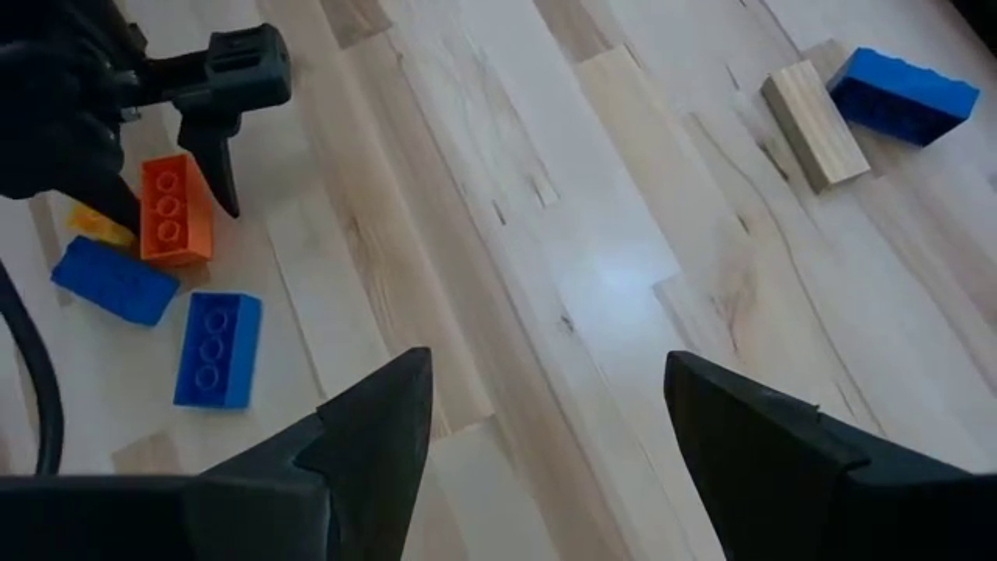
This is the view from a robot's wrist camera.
My fingers vs the orange block at pixel (175,236): how far apart, left to right?
=> 20.7 cm to the left
How far do I shift left or right to line up with the long blue block at pixel (898,98)?
=> 20.2 cm to the right
wrist view, fingers at the long blue block at pixel (898,98), up or down?
=> Up
How far must I push the gripper forward so the fingertips line up with the long blue block at pixel (898,98)?
=> 19.3 cm
